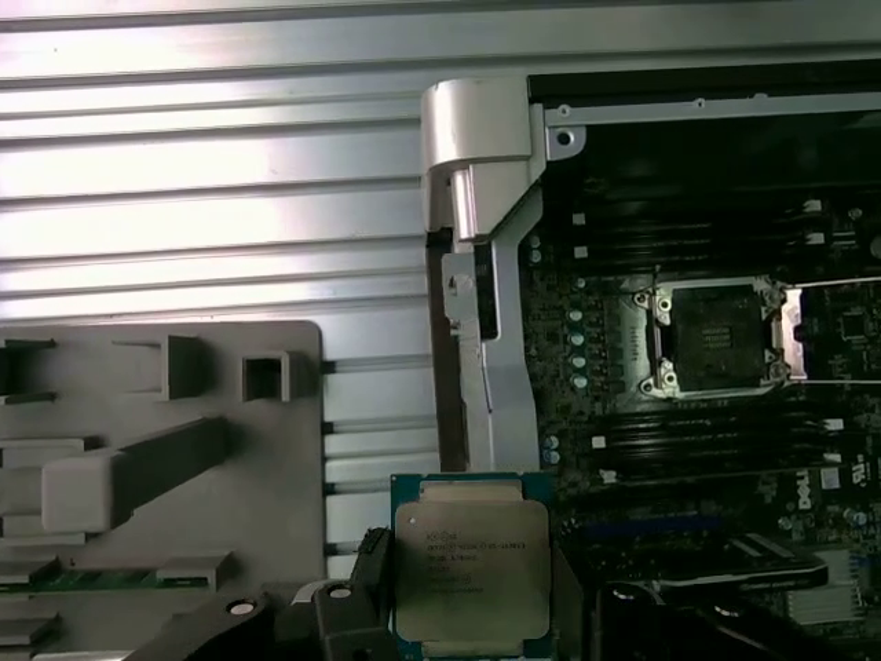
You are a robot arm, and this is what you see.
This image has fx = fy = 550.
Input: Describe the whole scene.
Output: A gripper at the bottom of the view holds a computer processor with a metal top and a green edge. To the right is an open computer case with a dark motherboard, memory slots and a CPU socket. A grey plastic fixture sits on the left, on a ridged silver metal surface.
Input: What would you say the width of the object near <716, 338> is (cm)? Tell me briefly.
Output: Approximately 8.2 cm.
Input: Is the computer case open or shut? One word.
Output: Open
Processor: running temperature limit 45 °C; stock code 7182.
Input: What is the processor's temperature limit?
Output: 45 °C
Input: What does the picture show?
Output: A gripper holding a processor beside an open Dell computer with its motherboard exposed, on a ridged metal surface.
